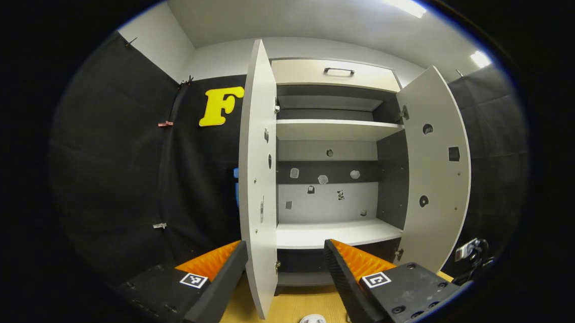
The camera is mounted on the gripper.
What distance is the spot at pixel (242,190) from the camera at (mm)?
Depth: 227 millimetres.

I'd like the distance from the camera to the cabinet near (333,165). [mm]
Roughly 744 millimetres from the viewpoint.

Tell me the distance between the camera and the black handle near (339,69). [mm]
Around 520 millimetres.

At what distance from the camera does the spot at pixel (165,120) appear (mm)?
Roughly 835 millimetres.

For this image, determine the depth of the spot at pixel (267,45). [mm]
It's about 1233 millimetres away.

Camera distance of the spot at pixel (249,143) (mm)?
I'd say 243 millimetres.

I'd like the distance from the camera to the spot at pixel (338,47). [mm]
I'd estimate 1234 millimetres.

